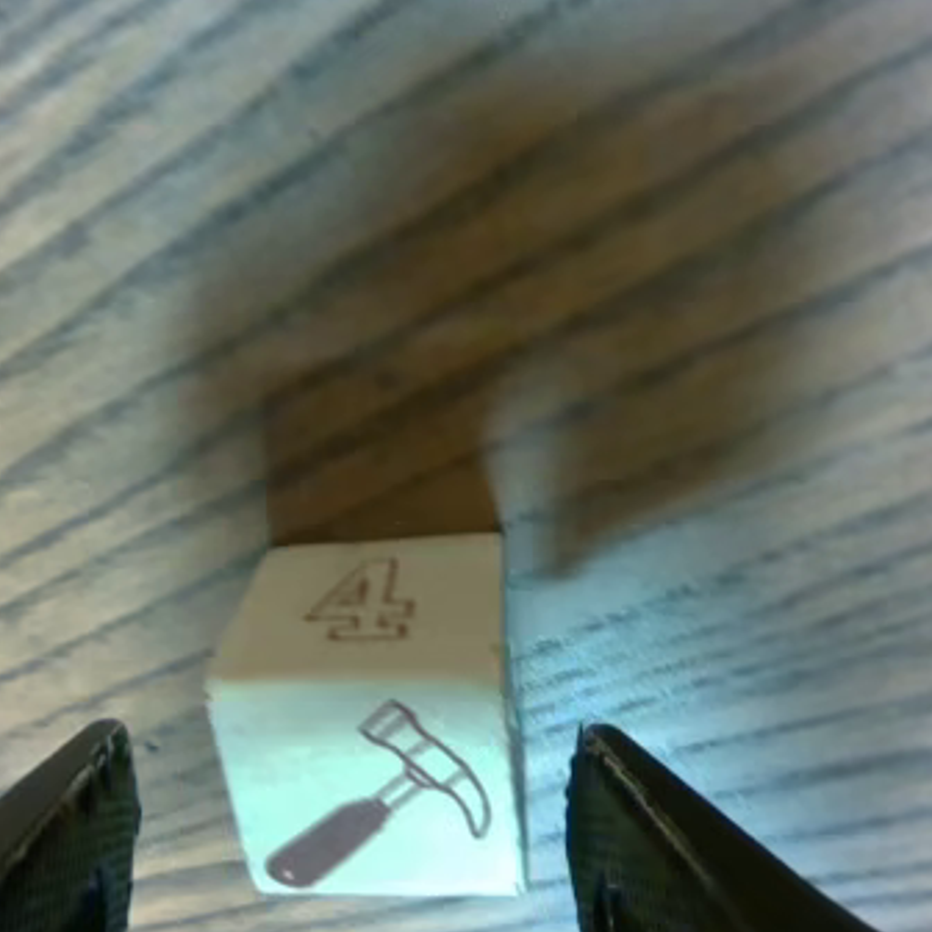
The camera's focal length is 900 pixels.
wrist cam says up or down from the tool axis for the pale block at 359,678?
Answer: up
